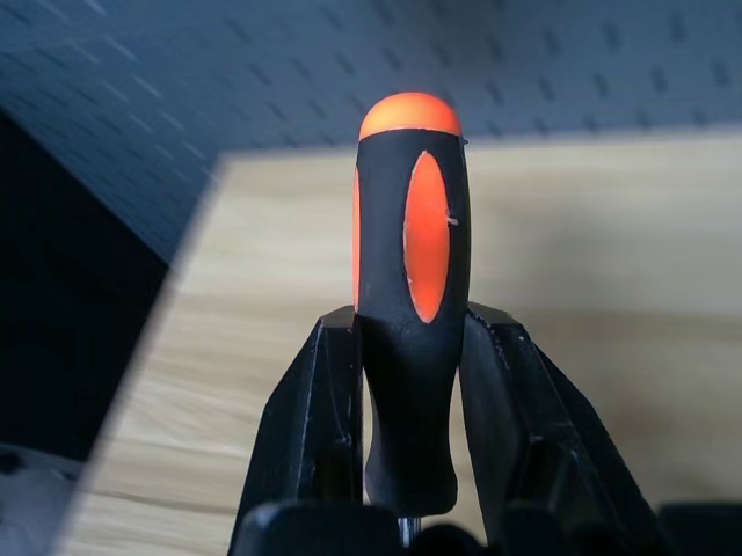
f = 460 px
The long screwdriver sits 0.09 meters from the camera.
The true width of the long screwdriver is 0.02 meters.
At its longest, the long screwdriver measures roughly 0.09 meters.
